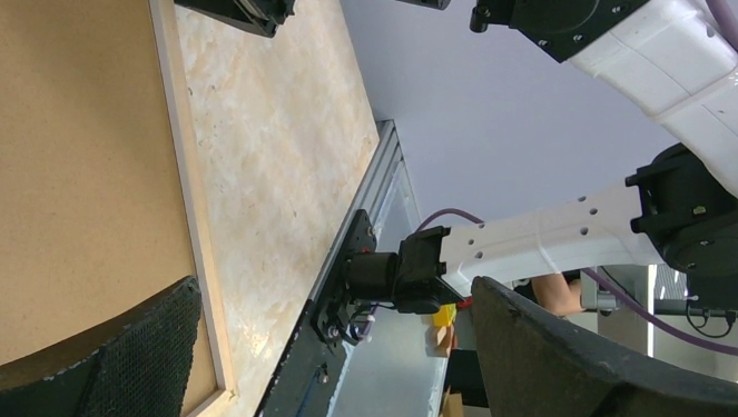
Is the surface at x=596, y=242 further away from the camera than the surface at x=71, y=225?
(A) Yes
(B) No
A

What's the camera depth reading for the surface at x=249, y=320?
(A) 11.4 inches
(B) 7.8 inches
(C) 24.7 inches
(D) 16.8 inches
D

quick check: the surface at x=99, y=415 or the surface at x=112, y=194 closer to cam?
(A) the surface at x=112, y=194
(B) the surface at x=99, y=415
B

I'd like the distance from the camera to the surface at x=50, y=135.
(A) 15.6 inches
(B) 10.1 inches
B

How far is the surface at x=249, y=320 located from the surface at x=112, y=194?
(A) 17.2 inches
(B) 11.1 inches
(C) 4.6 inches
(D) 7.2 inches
D

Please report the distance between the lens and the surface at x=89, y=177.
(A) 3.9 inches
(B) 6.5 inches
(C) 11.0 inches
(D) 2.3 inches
C

